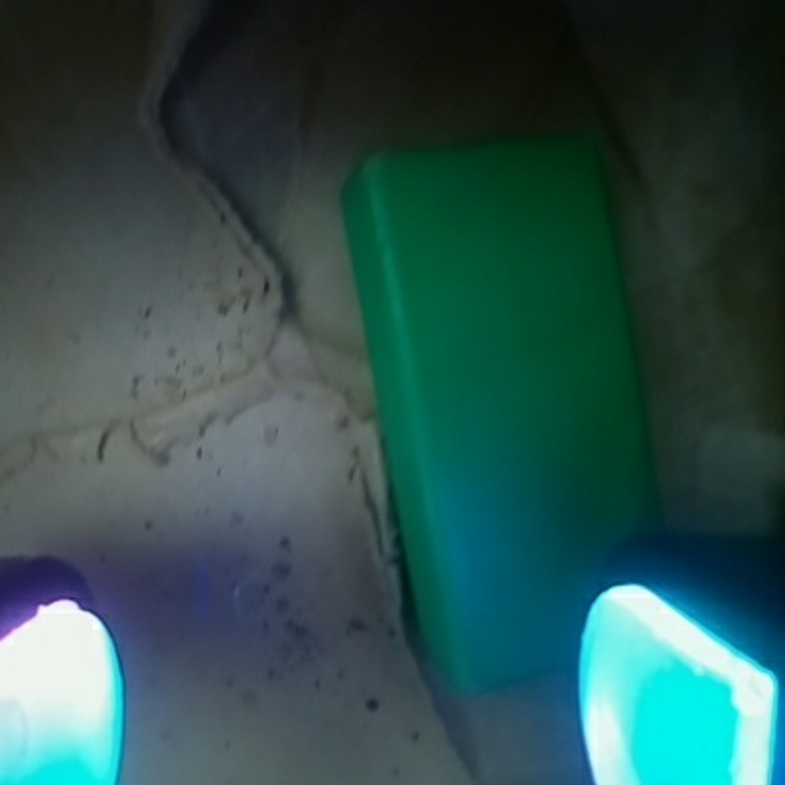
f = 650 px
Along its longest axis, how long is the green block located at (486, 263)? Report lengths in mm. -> Looks like 61 millimetres.
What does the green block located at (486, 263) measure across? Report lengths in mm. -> Approximately 31 millimetres.
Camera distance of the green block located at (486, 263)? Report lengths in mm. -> Depth: 75 millimetres.
